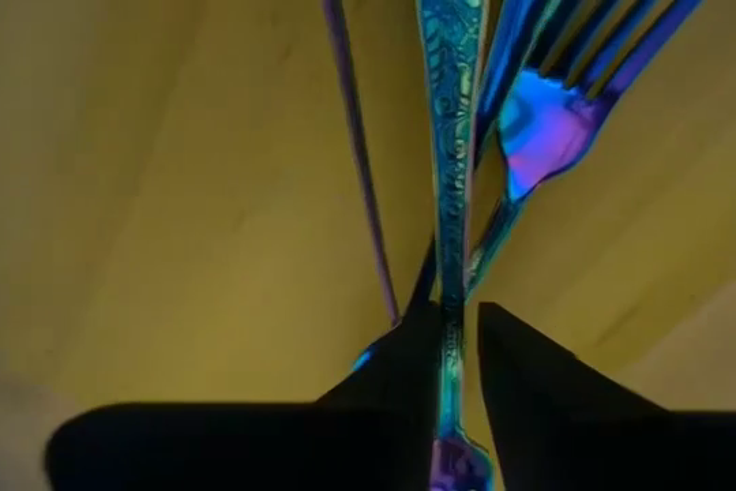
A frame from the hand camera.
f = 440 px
Does the TCP fall short of the thin violet utensil seen at 363,177 after 0.03 meters along its heading?
nope

wrist camera: gripper needs up or down to point at the thin violet utensil seen at 363,177?
up

From the jaws, how far left or right is the iridescent fork seen at 540,130? Measure in m.
right by 0.015 meters

does the iridescent blue-rainbow utensil seen at 449,164 fall within 0.02 meters of gripper tips
nope

Left or right of the claw is the thin violet utensil seen at 363,177?
left

